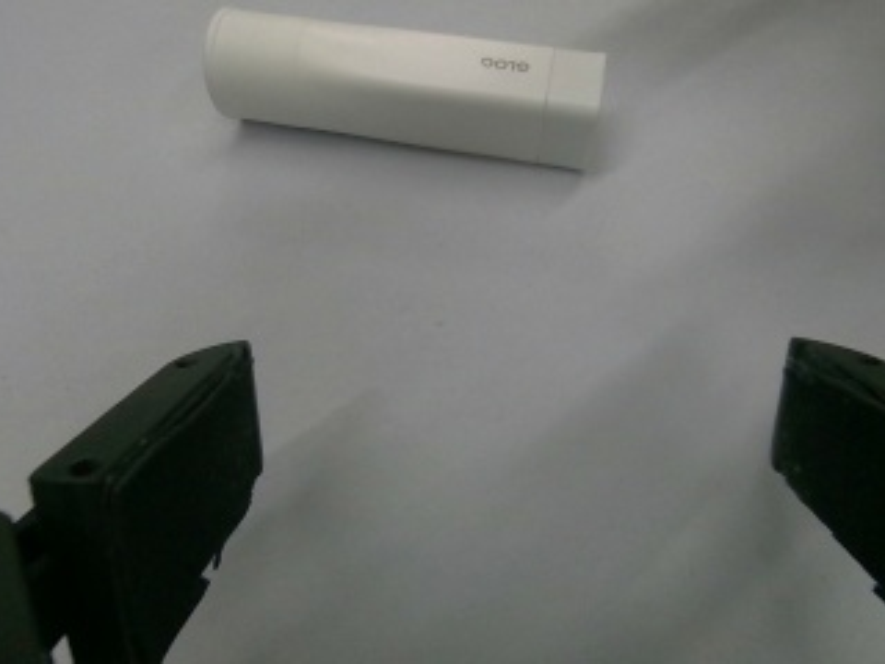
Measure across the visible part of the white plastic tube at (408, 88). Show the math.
Real size ≈ 8.9 cm
Edge pixels: (206, 64), (599, 112)
Apparent size = √((599 − 206)² + (112 − 64)²) = 396 px
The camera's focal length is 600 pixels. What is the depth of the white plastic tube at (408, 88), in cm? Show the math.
Depth = focal length × real size / apparent size = 600 × 8.9 / 396 = 13.5 cm
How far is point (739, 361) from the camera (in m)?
0.121
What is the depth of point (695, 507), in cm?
10.9
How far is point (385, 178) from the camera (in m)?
0.144
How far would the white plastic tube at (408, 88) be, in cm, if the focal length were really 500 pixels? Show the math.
Depth = focal length × real size / apparent size = 500 × 8.9 / 396 = 11.2 cm
